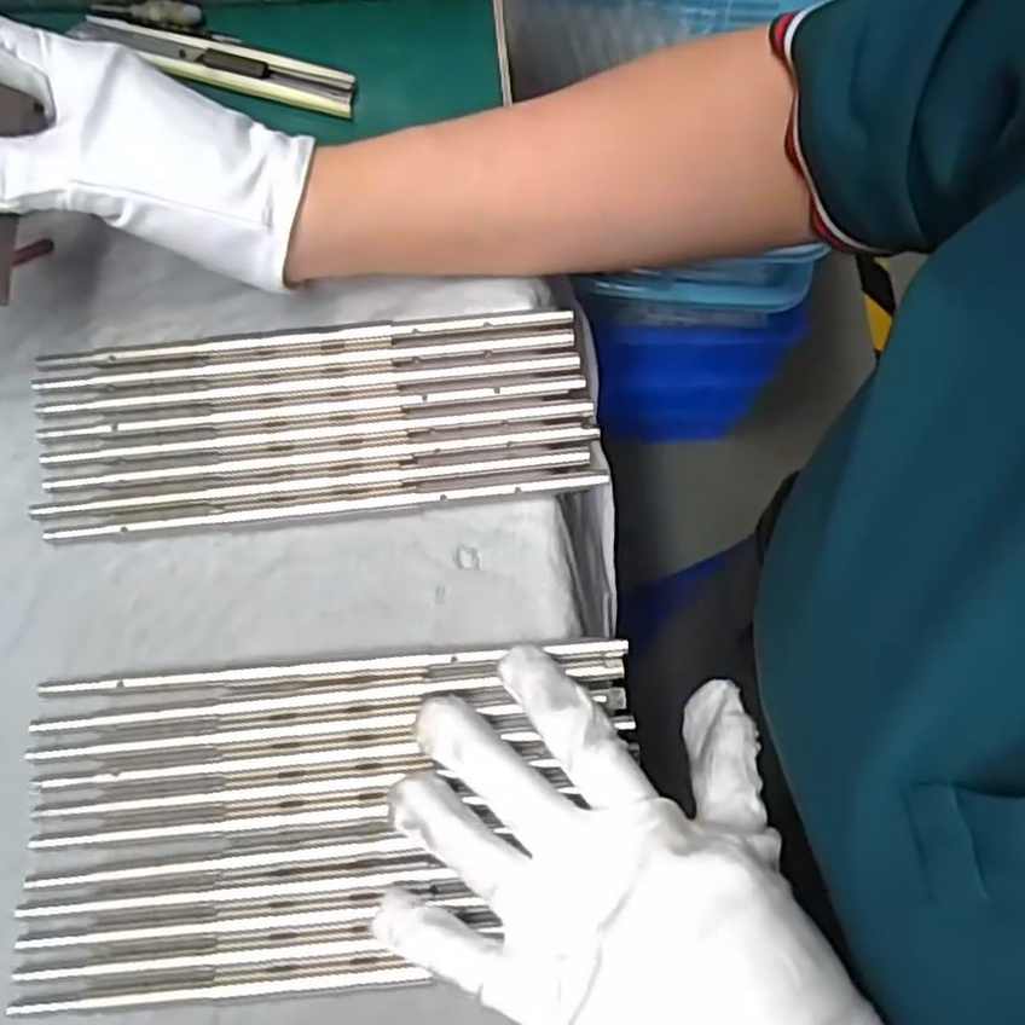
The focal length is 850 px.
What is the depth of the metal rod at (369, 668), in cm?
31.2
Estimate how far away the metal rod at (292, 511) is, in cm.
32.7
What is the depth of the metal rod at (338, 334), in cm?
34.0
